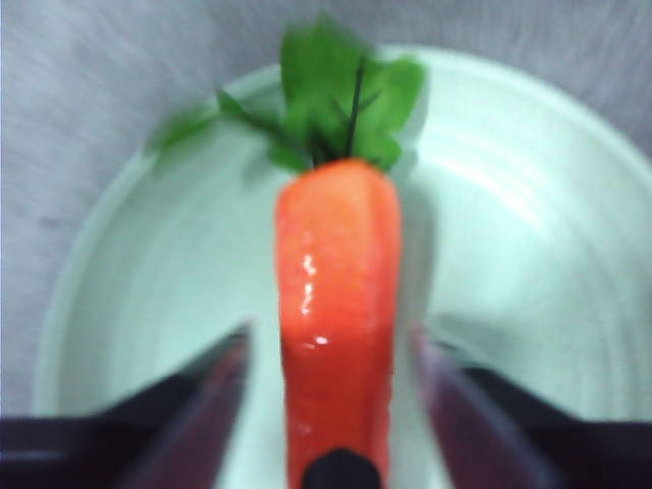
The left-right offset of the green plate at 530,256 with respect to the end effector is 0.063 m to the right.
The end effector points straight at the carrot at 336,307 after shifting 0.001 m to the right and 0.014 m up.
Ignoring sideways offset, the green plate at 530,256 is ahead of the fingertips along the approach axis by 0.021 m.
